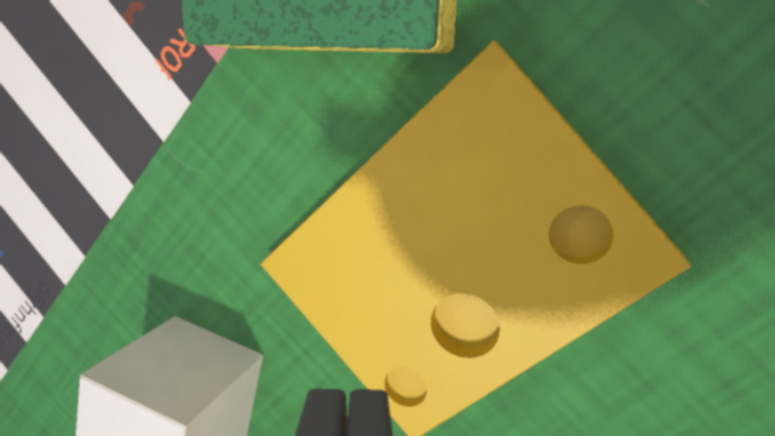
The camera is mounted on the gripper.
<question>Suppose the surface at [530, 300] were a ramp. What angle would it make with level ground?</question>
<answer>approx. 0°</answer>
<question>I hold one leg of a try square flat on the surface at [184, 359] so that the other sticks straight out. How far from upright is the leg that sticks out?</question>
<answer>approx. 90°</answer>
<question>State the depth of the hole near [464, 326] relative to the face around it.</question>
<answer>approx. 1 cm</answer>
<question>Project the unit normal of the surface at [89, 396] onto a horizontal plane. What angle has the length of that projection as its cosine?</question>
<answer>approx. 90°</answer>
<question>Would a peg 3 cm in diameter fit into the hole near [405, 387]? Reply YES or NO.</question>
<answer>NO</answer>
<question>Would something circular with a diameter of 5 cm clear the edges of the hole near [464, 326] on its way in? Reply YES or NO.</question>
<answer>NO</answer>
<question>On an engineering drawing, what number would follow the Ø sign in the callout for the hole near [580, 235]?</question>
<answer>approx. 2 cm</answer>
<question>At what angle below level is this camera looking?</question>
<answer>approx. 67°</answer>
